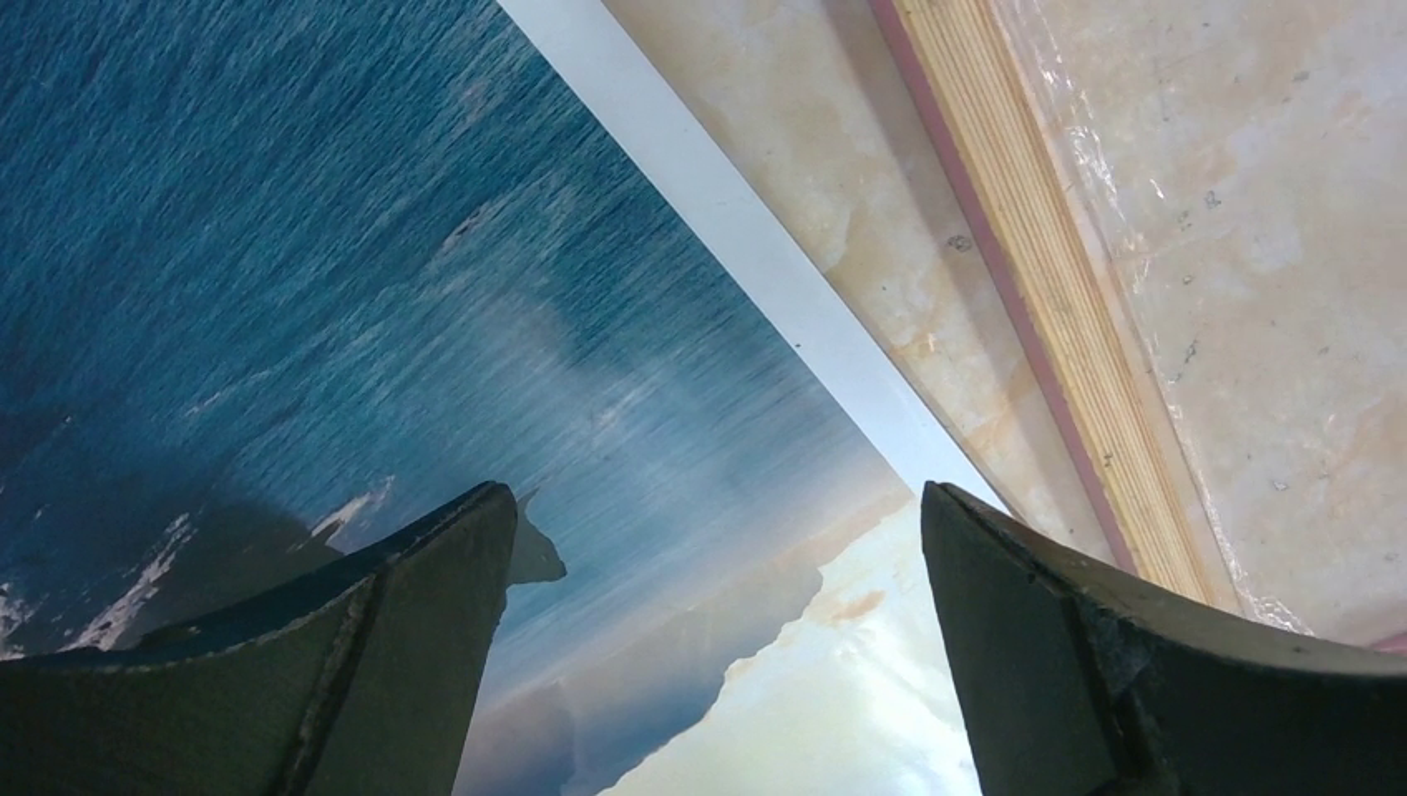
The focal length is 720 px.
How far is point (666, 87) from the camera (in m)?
0.155
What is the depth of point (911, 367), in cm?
18.4
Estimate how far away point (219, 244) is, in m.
0.170
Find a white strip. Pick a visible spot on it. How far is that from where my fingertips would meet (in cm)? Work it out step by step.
Where the fingertips would meet: at (715, 491), depth: about 14.9 cm
White strip: at (578, 37), depth: about 15.1 cm
Forward = object depth - fingertip depth = 15.1 - 14.9 = 0.2 cm
Right of the fingertips: about -2.9 cm
Down from the fingertips: about -9.6 cm
Total distance = sqrt(forward^2 + right^2 + down^2) = sqrt(0.2^2 + (-2.9)^2 + (-9.6)^2) = 10.0 cm
